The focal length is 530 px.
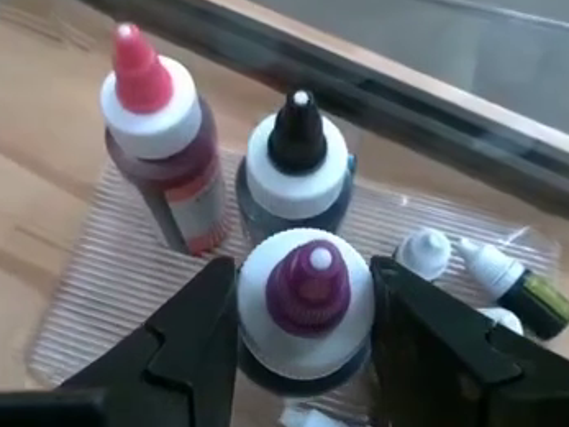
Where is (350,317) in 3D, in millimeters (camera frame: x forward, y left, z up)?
(96, -11, -18)

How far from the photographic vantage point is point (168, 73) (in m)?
0.141

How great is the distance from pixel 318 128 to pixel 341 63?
13.8cm

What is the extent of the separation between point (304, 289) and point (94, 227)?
17.1cm

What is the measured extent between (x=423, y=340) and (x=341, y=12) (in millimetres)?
248

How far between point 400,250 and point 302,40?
11.8 centimetres

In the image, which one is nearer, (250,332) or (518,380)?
(518,380)

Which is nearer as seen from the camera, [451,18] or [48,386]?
[48,386]

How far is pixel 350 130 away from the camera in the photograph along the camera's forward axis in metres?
0.257

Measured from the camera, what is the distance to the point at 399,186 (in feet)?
0.809

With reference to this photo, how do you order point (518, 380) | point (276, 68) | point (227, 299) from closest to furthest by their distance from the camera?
point (518, 380) < point (227, 299) < point (276, 68)

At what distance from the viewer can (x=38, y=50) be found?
0.883ft

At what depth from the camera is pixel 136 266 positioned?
22.9 centimetres

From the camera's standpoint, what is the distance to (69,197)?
23.9 cm

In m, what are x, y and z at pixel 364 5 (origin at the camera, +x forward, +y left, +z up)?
(0.291, -0.044, 0.115)

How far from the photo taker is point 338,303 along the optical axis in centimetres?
9.1

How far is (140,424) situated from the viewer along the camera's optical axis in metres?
0.043

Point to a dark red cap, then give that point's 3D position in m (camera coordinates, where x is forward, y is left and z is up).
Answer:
(300, 293), at (0.088, -0.003, -0.013)
